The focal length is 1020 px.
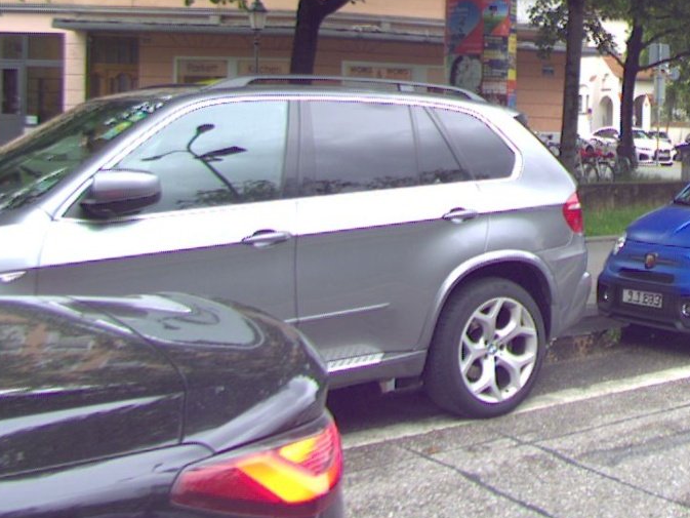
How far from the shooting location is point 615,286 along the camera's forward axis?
7456 millimetres

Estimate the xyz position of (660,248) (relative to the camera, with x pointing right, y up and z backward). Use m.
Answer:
(2.25, 0.04, -7.12)

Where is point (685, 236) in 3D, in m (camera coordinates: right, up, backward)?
(2.42, 0.12, -7.06)

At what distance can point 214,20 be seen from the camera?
1167 inches

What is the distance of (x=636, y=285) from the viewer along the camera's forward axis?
7.25 m

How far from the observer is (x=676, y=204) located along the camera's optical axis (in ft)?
25.5

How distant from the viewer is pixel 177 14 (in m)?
30.2

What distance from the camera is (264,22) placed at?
29544 mm

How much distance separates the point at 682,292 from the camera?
6914mm

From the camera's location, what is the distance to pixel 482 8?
60.2 ft

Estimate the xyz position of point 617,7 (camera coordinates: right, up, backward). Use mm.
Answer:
(4343, 3894, -15828)

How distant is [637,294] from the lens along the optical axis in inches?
285

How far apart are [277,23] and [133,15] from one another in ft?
13.8
